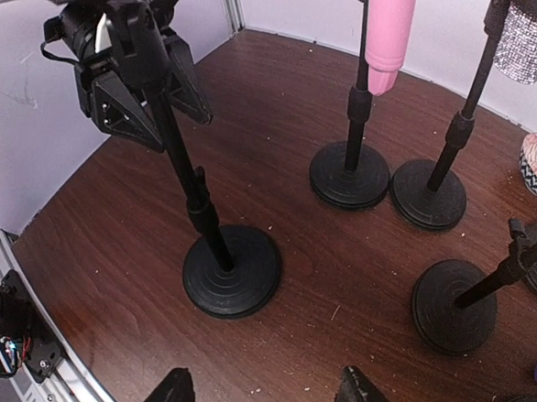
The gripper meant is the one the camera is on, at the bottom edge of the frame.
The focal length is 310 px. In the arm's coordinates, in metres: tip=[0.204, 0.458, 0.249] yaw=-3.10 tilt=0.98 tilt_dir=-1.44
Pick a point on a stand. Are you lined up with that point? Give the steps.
Stand: at (349, 172)
Where the gripper would land if lowered straight down: (297, 388)
Offset right in the picture ≈ 0.085 m
Offset up in the picture ≈ 0.249 m
Picture right, in the arm's axes = (cos(yaw), sin(yaw)) = (cos(-3.10), sin(-3.10)) = (-0.999, -0.042)
Picture up, in the arm's axes = (-sin(yaw), cos(yaw)) = (0.042, -0.999)
Move = offset right × picture right + offset up × picture up = 0.085 × (-0.999, -0.042) + 0.249 × (0.042, -0.999) = (-0.074, -0.252) m
New position = tip + move = (0.204, 0.458) + (-0.074, -0.252) = (0.130, 0.206) m
Length of the move = √((-0.074)² + (-0.252)²) = 0.263 m
Lined up (within 0.02 m)? 0.263 ≥ 0.02, so no
